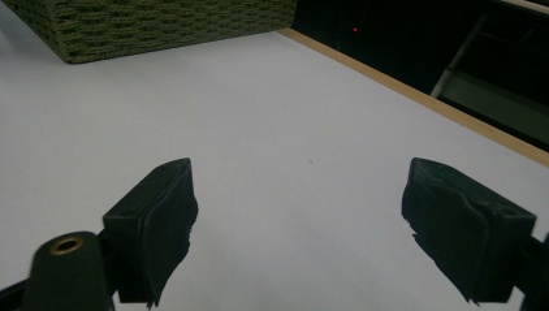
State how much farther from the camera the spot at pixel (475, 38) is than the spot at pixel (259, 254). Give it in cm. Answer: 112.9cm.
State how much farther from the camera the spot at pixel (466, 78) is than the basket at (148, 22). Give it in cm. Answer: 106.5cm.
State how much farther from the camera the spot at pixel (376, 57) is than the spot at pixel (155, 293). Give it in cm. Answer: 166.9cm.
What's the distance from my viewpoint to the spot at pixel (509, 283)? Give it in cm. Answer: 6.6cm.
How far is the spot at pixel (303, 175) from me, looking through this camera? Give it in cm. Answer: 23.8cm.
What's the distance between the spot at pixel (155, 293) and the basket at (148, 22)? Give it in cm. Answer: 35.1cm.
